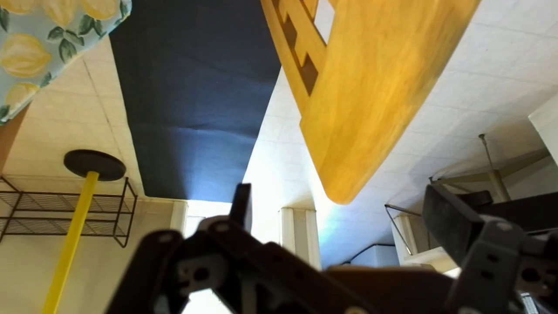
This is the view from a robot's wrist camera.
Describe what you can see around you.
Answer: My black gripper is at the bottom of a tilted view of a room with pale, panelled surfaces. Above it are a dark flat sheet and a glossy yellow-brown wooden piece with slats, with a lemon-patterned cloth in the upper left corner. A yellow pole with a dark disc and a dark wire rack are on the left, and some pale furnishings with thin metal parts are on the right.
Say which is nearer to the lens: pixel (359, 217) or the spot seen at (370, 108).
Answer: The spot seen at (370, 108).
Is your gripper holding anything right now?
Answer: No, nothing can be seen held in my gripper.
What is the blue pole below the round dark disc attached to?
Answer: The pole is yellow, not blue, and its upper end meets the round dark disc.
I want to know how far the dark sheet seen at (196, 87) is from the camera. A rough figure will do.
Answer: 154 cm.
